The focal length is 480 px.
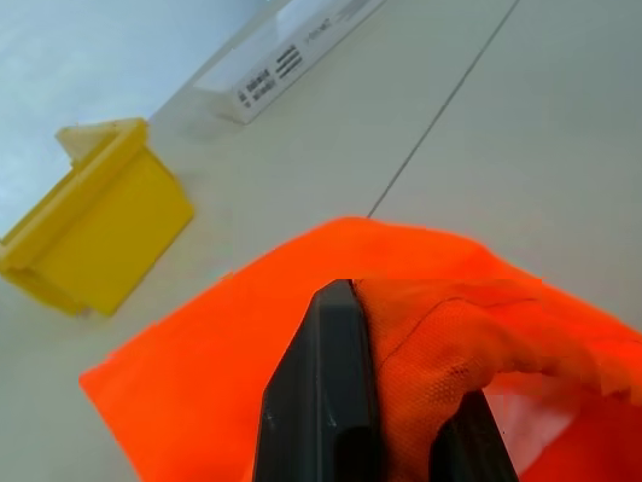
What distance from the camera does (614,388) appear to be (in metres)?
0.073

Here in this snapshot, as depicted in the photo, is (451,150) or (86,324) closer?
(451,150)

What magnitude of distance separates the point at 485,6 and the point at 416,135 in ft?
0.462

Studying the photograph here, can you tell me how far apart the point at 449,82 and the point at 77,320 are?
30.8 centimetres

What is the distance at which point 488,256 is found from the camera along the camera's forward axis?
0.587ft

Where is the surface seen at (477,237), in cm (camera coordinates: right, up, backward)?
(6.6, 0.1, -20.3)

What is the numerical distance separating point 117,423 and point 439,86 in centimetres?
26.5

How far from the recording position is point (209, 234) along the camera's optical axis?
33.0cm

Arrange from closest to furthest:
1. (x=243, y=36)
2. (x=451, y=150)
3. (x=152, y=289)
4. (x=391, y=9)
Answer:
1. (x=451, y=150)
2. (x=152, y=289)
3. (x=391, y=9)
4. (x=243, y=36)

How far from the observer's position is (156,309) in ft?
0.990

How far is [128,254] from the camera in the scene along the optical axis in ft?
1.079

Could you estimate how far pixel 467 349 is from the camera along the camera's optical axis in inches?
2.43

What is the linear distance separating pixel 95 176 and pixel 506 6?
30.1 cm

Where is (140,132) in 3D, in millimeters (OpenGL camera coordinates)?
(-121, 73, -319)

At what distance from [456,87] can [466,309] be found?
0.264 metres

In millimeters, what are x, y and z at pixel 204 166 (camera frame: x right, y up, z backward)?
(-101, 65, -412)

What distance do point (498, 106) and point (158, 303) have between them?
0.774 ft

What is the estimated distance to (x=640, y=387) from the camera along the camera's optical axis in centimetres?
7.4

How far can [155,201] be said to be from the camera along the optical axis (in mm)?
337

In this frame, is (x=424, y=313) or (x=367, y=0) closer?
(x=424, y=313)

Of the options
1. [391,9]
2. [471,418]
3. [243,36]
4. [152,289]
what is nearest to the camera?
[471,418]

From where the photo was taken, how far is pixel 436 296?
6.9 cm
